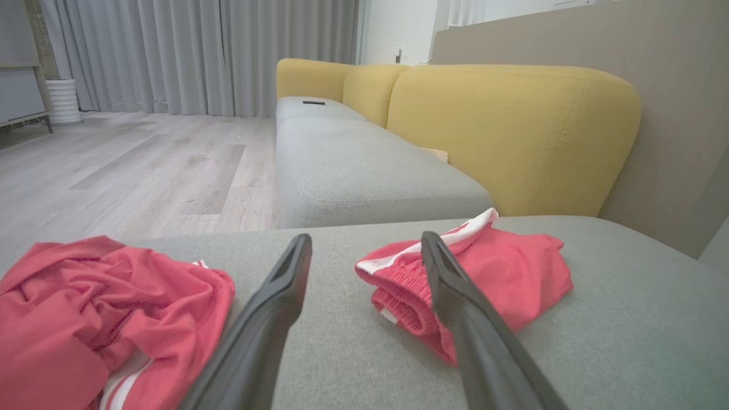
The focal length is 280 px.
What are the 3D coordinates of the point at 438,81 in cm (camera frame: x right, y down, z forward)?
(31.0, -57.4, 116.3)

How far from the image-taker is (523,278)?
0.29m

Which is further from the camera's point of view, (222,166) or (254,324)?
(222,166)

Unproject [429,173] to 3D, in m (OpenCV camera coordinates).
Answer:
(0.183, -0.123, 0.785)

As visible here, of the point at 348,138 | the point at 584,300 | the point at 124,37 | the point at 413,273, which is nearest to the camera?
the point at 413,273

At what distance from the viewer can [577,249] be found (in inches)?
17.15

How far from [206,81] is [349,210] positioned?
3414 millimetres

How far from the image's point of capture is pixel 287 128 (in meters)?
1.26

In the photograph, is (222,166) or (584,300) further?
(222,166)

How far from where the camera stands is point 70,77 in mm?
2646

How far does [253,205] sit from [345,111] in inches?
36.71

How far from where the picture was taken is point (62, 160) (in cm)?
155.8

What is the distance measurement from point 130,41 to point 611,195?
4.08 m

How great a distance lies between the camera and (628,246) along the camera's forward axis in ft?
1.56

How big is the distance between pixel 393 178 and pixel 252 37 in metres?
3.31

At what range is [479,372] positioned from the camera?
60 mm

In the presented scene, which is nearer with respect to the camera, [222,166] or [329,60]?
[222,166]

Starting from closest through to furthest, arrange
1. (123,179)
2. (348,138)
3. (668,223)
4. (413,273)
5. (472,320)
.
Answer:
1. (472,320)
2. (413,273)
3. (668,223)
4. (348,138)
5. (123,179)

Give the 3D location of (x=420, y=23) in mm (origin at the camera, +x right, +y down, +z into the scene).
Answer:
(379, -1326, 1871)

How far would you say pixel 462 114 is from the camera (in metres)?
0.99

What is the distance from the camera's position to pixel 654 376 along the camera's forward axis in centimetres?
23.8

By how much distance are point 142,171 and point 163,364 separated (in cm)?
179.7

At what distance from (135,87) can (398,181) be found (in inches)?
143.94
